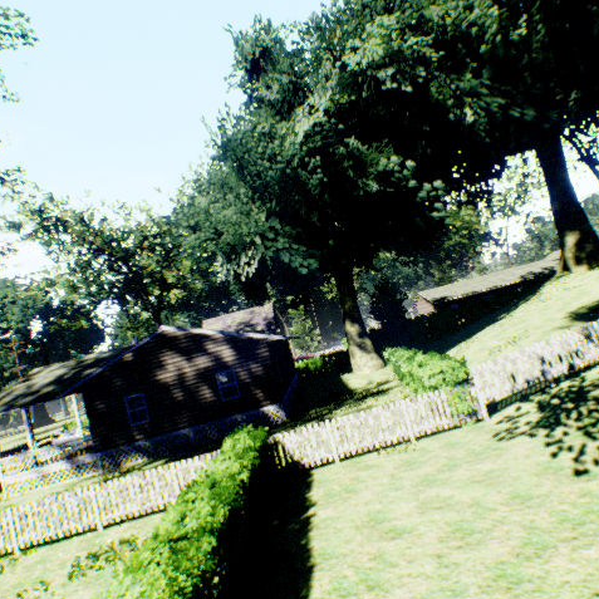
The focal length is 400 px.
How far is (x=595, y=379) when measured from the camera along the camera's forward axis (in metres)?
12.1

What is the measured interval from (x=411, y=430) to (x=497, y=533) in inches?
237

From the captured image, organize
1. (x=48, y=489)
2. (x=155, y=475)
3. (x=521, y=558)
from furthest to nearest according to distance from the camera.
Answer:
(x=48, y=489), (x=155, y=475), (x=521, y=558)

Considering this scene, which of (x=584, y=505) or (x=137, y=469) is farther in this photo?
(x=137, y=469)

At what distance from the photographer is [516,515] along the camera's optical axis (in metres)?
7.02

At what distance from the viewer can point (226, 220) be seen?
2726cm

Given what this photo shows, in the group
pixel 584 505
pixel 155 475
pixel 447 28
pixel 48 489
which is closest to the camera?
pixel 584 505

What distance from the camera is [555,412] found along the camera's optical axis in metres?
11.4

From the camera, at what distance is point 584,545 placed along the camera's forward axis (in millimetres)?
5730

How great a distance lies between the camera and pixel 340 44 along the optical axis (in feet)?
74.2

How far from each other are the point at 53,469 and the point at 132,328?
2384 cm

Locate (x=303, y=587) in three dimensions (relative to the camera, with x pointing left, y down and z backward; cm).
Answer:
(-8, 491, -685)

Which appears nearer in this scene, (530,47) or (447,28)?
(530,47)

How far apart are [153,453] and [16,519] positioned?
10.8m

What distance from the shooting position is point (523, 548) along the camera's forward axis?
6.10 meters

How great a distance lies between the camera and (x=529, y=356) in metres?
12.8

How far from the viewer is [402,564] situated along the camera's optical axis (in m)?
6.63

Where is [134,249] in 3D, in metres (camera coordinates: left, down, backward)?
(17.73, -5.46, -45.26)

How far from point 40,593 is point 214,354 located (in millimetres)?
13480

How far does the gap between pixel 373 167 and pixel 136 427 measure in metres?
19.1

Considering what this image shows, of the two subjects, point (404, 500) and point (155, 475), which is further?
point (155, 475)

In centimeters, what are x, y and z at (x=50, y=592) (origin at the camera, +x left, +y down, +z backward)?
(561, 666, -956)

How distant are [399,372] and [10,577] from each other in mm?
18102
